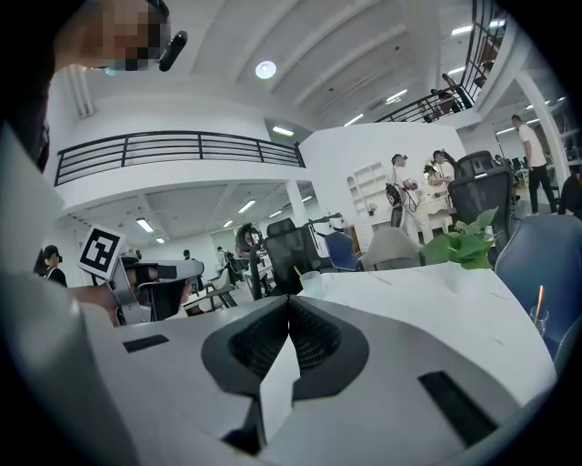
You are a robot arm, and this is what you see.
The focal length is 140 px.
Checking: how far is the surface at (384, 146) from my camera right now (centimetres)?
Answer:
244.6 cm
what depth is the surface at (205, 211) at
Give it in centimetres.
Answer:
403.2 cm
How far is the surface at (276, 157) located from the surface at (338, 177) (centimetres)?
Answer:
186.3 cm
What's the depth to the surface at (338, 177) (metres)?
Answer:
3.359 m
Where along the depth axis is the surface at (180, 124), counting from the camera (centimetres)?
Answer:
206.0 cm
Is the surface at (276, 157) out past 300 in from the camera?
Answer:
no
